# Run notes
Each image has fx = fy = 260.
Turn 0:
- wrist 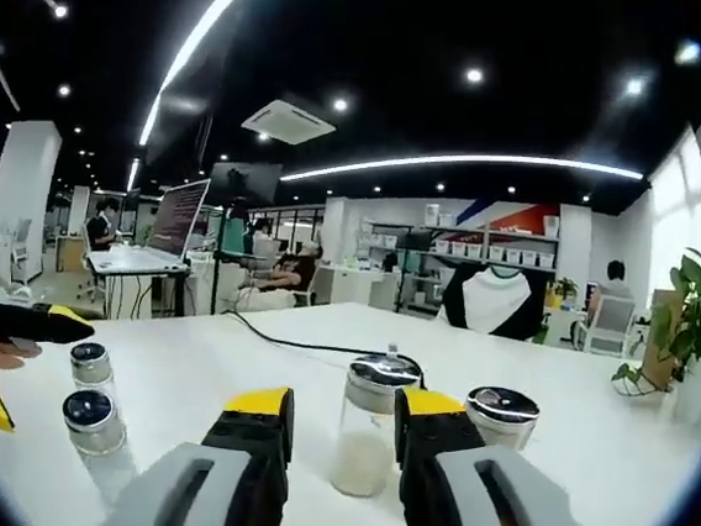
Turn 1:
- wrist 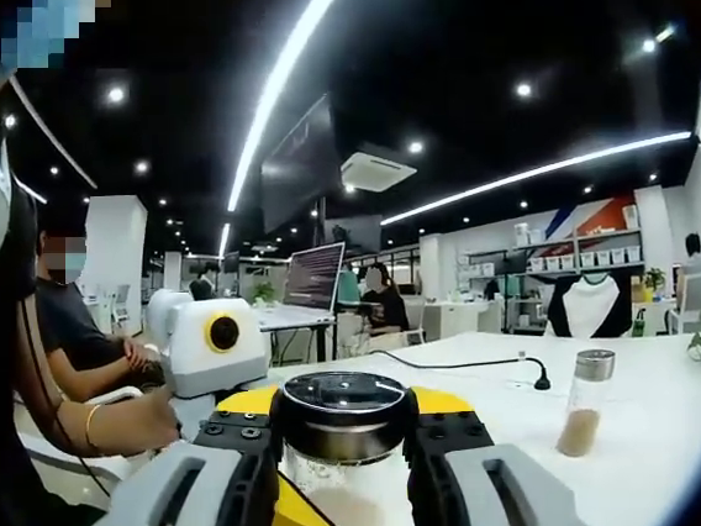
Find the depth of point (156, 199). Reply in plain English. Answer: About 4.07 meters.
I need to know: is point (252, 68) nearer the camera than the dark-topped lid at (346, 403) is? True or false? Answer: False.
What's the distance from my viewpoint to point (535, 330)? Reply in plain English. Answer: Maybe 3.59 meters.
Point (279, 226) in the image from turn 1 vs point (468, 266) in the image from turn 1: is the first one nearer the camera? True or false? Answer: True.
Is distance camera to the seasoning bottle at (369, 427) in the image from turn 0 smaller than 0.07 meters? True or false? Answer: False.
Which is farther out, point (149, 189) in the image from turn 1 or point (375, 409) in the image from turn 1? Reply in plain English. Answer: It's point (149, 189) in the image from turn 1.
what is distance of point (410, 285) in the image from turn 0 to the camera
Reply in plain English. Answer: Estimated at 5.05 meters.
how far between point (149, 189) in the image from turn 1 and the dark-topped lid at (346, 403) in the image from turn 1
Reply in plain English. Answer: Just about 5.35 meters.
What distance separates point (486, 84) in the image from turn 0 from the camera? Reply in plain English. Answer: Around 1.97 meters.
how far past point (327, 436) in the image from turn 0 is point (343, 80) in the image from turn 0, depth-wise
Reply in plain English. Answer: Just about 2.09 meters.
